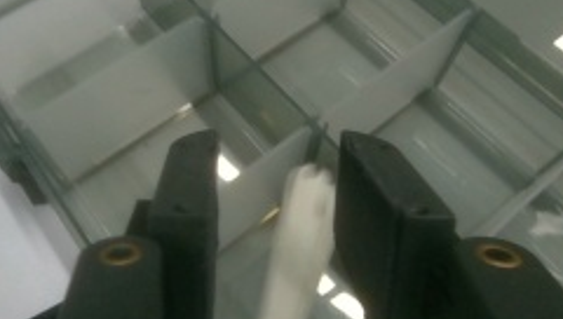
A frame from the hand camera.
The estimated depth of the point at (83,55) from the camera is 0.186 m.
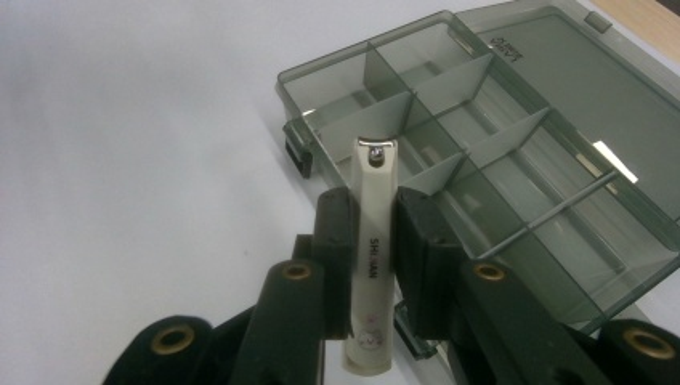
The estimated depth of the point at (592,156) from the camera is 0.187 m.
